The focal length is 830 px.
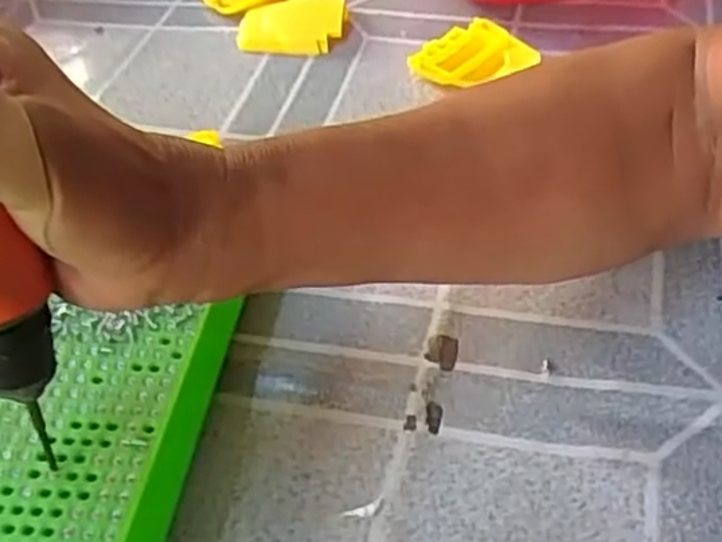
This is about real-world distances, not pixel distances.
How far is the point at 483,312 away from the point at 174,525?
0.479ft

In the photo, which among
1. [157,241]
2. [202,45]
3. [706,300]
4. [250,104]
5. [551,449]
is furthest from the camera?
[202,45]

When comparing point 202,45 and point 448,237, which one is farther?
point 202,45

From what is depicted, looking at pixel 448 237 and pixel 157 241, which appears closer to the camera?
pixel 157 241

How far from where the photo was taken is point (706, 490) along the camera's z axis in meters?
0.27

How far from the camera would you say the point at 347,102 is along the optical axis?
18.37 inches

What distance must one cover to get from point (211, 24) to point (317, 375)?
0.29m

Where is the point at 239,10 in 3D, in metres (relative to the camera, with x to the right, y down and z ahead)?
(-0.077, -0.167, 0.530)

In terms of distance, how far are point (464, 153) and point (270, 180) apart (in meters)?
0.07

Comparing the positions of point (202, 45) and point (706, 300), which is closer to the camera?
point (706, 300)

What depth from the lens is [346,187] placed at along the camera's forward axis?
253mm

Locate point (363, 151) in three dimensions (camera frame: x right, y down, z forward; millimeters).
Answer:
(1, -38, 260)

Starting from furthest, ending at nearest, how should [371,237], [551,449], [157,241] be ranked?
[551,449]
[371,237]
[157,241]

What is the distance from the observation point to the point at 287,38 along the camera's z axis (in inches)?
19.45

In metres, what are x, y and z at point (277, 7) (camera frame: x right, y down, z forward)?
(-0.051, -0.161, 0.507)

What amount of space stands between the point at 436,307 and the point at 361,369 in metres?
0.04

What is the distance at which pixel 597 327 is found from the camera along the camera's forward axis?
1.095 ft

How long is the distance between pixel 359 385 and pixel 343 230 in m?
0.09

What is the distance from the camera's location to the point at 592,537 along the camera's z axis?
272 millimetres

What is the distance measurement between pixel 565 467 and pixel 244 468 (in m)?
0.12

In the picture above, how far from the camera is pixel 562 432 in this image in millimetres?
301

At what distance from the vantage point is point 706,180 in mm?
304

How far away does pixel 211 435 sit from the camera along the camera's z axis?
0.32 m
